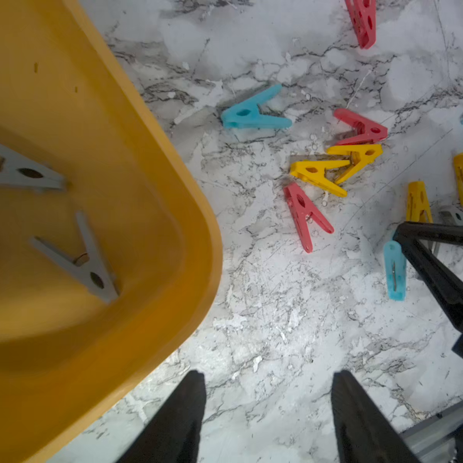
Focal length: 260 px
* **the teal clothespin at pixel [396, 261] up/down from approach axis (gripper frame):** Down 0.025 meters
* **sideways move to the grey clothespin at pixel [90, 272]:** Left 0.104 meters
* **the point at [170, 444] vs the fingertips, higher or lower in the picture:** Lower
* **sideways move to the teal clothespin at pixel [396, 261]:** Right 0.109 meters
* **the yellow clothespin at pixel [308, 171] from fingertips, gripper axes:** Right 0.038 meters, then up 0.036 meters, then forward 0.152 meters
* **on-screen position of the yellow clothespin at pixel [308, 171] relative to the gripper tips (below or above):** Above
